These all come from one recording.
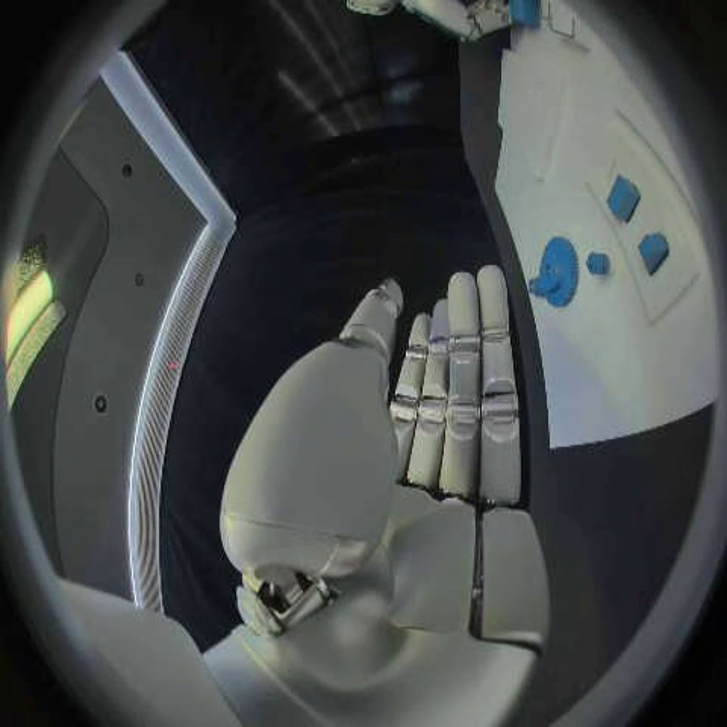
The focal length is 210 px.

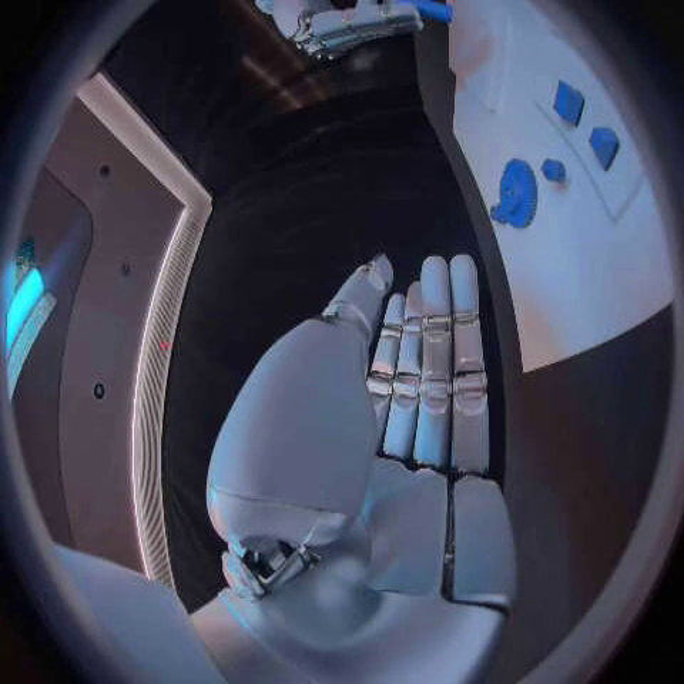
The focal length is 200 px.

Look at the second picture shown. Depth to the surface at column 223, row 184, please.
Estimated at 127.3 centimeters.
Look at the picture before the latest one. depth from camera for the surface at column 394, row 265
About 81.5 centimeters from the camera.
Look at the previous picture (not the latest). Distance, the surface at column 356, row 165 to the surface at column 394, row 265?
Straight line: 75.9 centimeters.
